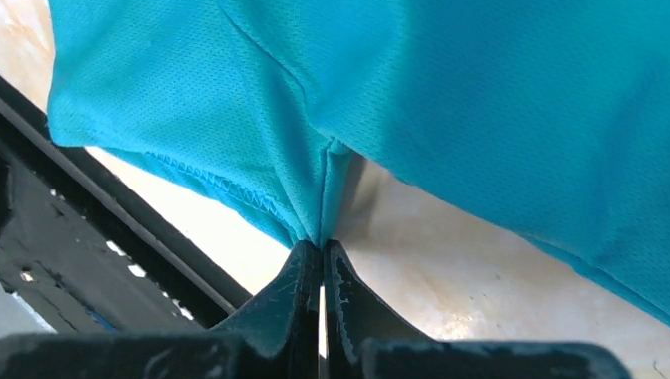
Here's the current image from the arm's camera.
### From the camera, how far is pixel (x=485, y=292)? [millimeters]
Pixel (x=485, y=292) sits about 133 mm away.

### From the camera, how far is pixel (x=535, y=91)? [millimeters]
Pixel (x=535, y=91) sits about 106 mm away.

### From the camera, how far is pixel (x=519, y=220)? [millimeters]
Pixel (x=519, y=220) sits about 113 mm away.

### From the camera, how far is pixel (x=617, y=265)? [millimeters]
Pixel (x=617, y=265) sits about 110 mm away.

